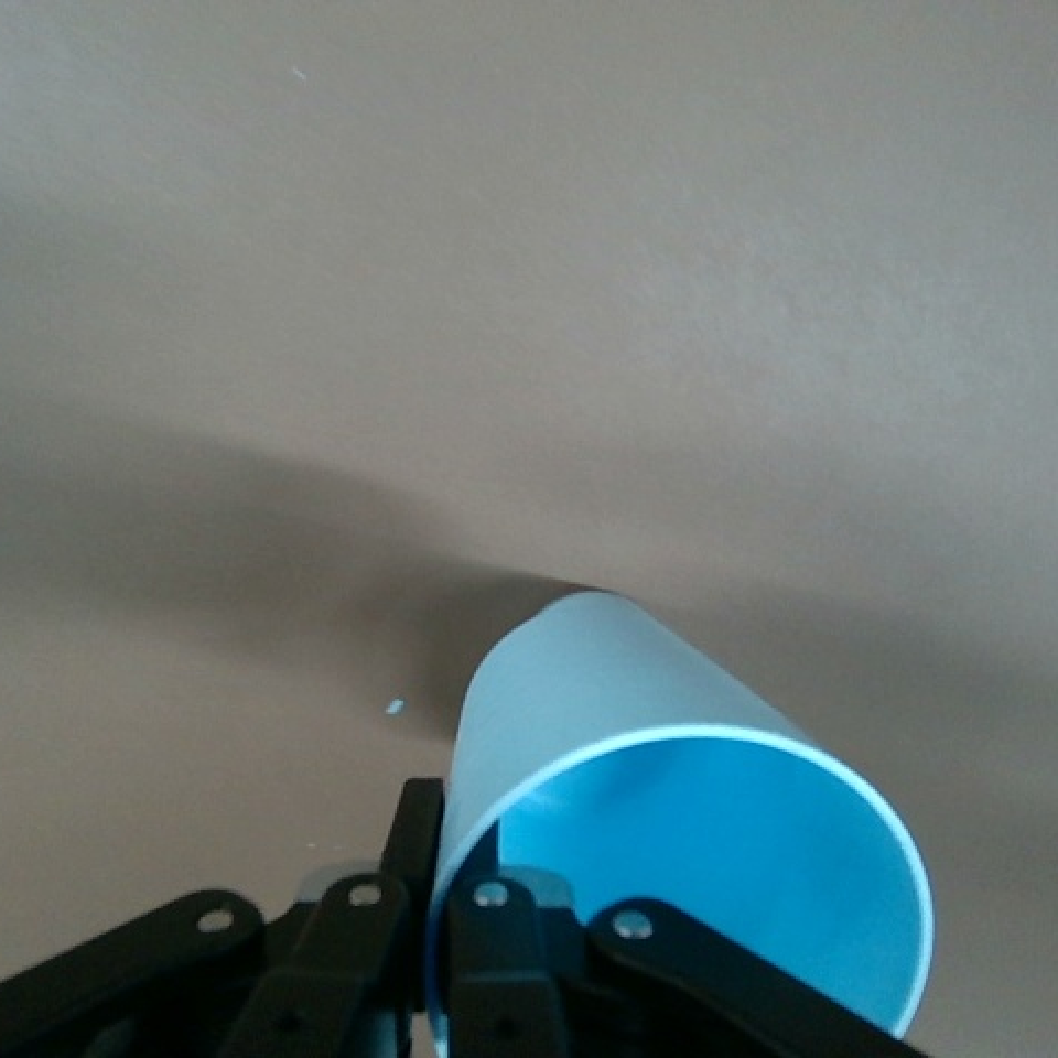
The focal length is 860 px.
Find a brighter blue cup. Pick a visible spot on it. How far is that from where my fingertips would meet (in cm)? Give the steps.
Where the fingertips would meet: at (449, 861), depth ≈ 16.4 cm
Brighter blue cup: at (686, 829), depth ≈ 19.6 cm
Ahead = object depth - fingertip depth = 19.6 - 16.4 = 3.2 cm
Right of the fingertips ≈ 5.3 cm
Down from the fingertips ≈ 0.5 cm
Distance = sqrt(ahead^2 + right^2 + down^2) = sqrt(3.2^2 + 5.3^2 + 0.5^2) = 6.2 cm
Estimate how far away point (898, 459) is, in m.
0.334
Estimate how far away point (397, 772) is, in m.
0.352
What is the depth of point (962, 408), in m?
0.330
